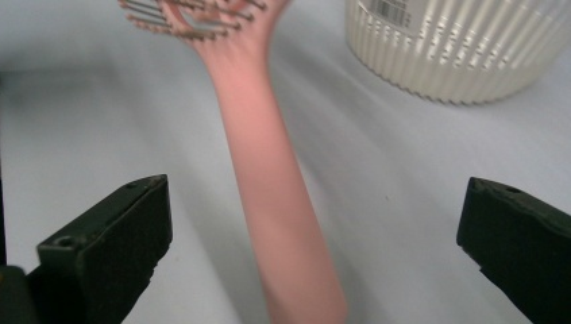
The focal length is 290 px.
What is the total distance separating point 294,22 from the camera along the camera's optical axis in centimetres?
27.2

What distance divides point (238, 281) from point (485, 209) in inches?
4.39

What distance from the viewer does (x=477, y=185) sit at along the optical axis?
0.270 ft

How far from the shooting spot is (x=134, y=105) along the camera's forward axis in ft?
0.74

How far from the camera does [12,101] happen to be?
0.795 feet

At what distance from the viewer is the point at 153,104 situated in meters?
0.23

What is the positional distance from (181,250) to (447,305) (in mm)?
132

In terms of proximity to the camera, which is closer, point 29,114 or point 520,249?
point 520,249

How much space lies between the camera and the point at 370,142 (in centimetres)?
18.6

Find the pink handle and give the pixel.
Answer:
(262, 135)

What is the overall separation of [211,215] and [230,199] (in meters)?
0.01

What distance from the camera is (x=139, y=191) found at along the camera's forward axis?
77mm

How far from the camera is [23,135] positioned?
21.8 cm

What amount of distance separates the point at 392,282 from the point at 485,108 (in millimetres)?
136

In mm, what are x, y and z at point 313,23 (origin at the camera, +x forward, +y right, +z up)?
(268, 26, 127)

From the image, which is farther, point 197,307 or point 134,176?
point 134,176

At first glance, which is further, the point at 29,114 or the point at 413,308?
the point at 29,114

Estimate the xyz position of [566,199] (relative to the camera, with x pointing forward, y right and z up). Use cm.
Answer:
(15.5, 14.8, -2.0)
